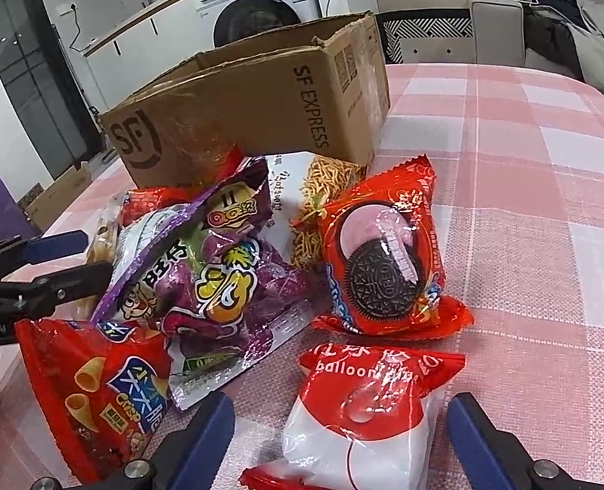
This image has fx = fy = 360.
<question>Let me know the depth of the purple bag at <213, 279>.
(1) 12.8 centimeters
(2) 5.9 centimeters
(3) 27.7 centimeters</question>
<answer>1</answer>
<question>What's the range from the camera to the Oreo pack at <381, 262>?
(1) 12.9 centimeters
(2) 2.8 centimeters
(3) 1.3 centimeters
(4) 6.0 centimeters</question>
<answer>1</answer>
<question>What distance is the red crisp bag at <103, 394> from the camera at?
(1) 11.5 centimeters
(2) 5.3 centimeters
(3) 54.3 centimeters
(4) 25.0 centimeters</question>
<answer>1</answer>
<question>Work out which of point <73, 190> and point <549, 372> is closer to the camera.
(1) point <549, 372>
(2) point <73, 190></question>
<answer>1</answer>
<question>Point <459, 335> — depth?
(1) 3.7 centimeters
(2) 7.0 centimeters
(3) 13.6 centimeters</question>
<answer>3</answer>
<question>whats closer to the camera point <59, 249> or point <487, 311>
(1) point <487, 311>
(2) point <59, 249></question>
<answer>1</answer>
